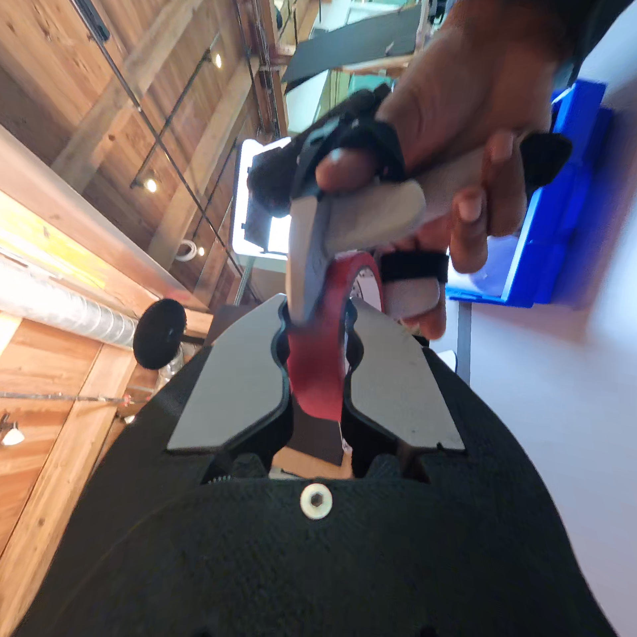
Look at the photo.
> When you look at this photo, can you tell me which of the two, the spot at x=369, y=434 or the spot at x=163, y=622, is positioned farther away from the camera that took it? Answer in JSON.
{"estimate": "spot at x=369, y=434"}
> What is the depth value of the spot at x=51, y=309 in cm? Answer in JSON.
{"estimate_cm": 160.2}
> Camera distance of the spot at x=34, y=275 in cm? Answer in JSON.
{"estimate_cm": 151.4}
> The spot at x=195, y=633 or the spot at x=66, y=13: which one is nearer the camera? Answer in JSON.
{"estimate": "spot at x=195, y=633"}
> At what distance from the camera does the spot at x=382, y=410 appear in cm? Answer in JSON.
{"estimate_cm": 7.2}
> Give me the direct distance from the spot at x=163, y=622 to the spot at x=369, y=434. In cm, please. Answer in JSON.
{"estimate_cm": 4.8}
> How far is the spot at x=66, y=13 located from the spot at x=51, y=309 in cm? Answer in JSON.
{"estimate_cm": 231.1}
